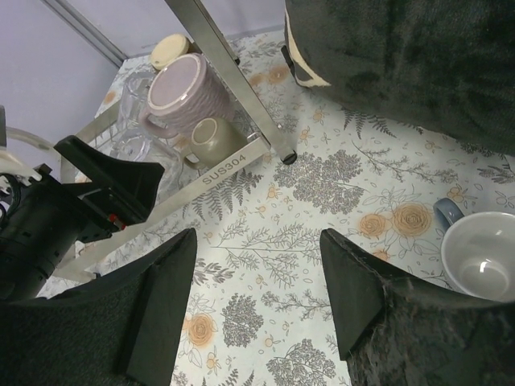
How far away from the viewer does the lilac mug sit?
Answer: 386 millimeters.
Compared with the jaws, is the cup at (217, 140) on the left or the right?
Answer: Left.
How far do I need to slide sideways to line up with the lilac mug?
Answer: 88 millimeters left.
